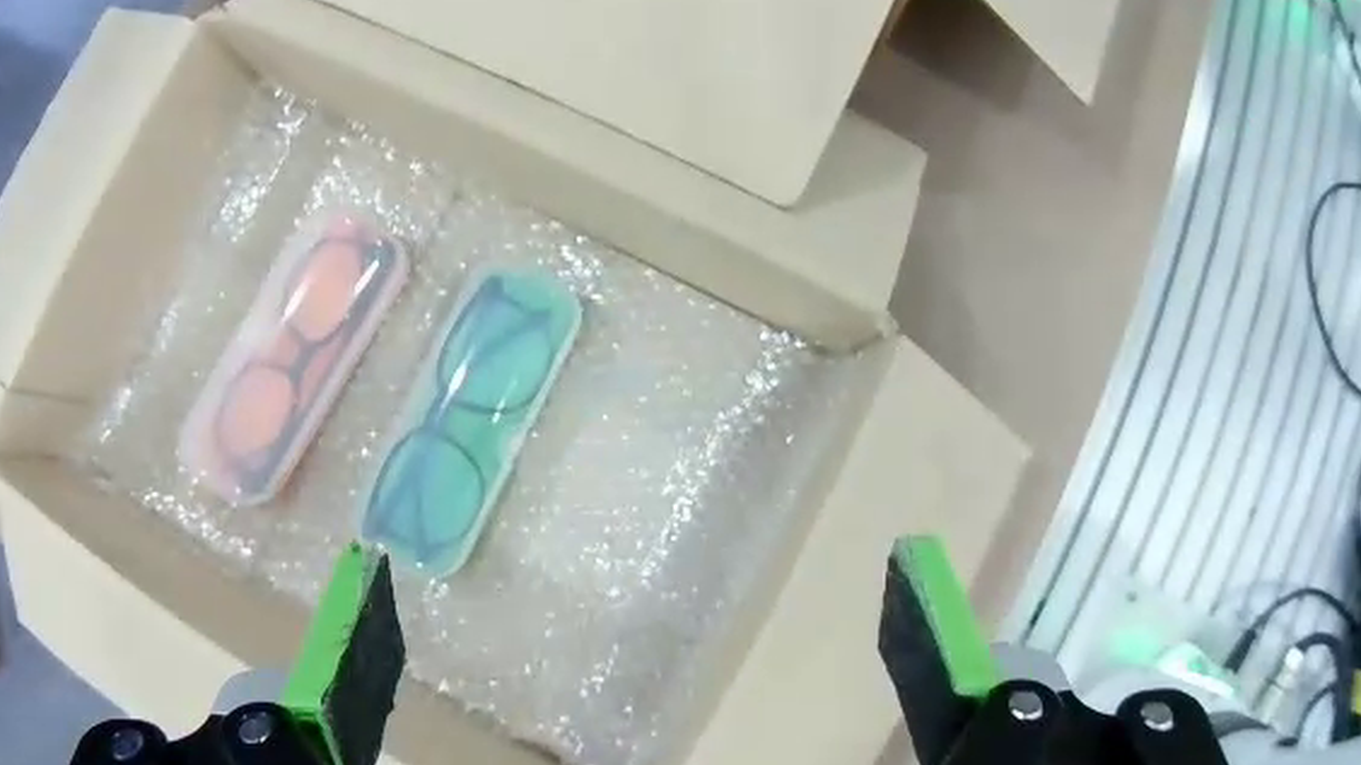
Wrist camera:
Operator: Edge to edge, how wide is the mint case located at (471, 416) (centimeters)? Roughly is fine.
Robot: 6 centimeters
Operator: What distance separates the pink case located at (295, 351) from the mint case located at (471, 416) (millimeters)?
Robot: Estimated: 116 millimeters.
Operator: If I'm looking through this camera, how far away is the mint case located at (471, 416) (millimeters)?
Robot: The camera is 407 millimeters from the mint case located at (471, 416).
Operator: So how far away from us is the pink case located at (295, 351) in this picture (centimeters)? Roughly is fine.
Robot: Roughly 45 centimeters.
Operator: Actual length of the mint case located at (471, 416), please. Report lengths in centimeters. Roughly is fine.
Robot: It's about 16 centimeters long.
